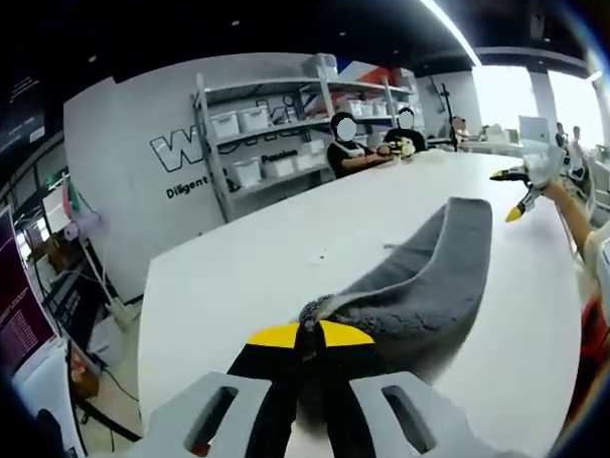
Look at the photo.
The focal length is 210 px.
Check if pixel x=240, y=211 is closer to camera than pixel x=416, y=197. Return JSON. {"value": false}
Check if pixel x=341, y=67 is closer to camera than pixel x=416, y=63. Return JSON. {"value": true}
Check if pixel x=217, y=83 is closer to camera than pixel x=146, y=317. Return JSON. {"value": false}
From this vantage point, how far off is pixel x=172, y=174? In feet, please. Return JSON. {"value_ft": 6.8}
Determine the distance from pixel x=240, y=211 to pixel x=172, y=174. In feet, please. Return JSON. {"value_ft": 3.2}
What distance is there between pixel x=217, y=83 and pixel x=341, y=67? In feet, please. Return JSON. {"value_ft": 8.0}
